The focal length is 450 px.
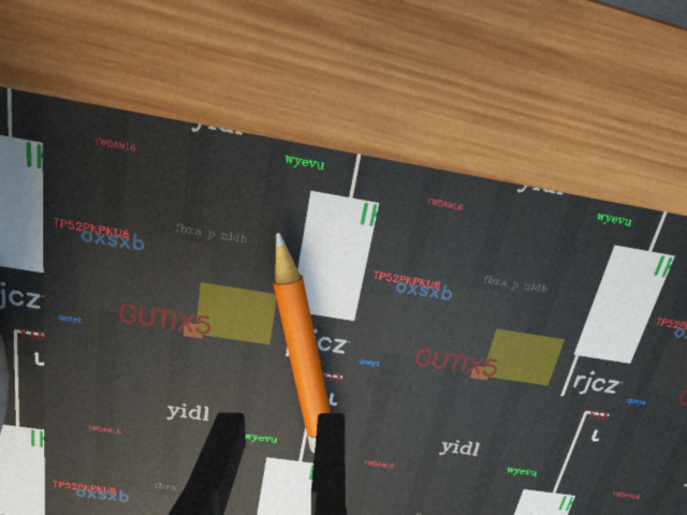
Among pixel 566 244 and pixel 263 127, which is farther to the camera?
pixel 566 244

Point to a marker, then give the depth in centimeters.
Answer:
(300,339), 21.6 centimeters

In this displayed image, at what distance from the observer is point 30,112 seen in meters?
0.20

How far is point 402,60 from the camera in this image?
0.20 meters

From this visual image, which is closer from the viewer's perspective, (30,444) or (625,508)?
(30,444)

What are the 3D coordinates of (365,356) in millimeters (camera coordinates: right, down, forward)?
(11, 52, 236)

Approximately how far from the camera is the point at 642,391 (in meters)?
0.25

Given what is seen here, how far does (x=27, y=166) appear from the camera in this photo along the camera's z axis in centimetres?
20.2

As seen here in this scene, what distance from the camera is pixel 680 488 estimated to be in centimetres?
27.1

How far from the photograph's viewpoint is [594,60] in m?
0.20

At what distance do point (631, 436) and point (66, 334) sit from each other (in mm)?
311

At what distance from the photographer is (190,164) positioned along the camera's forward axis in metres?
0.20

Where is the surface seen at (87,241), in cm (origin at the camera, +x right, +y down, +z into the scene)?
(-12.0, -0.7, 21.3)

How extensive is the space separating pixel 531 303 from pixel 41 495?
28.8cm

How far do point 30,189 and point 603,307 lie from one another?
282 millimetres

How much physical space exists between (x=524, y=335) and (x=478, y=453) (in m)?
0.08

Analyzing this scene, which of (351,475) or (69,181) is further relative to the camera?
(351,475)

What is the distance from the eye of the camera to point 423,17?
19.0cm
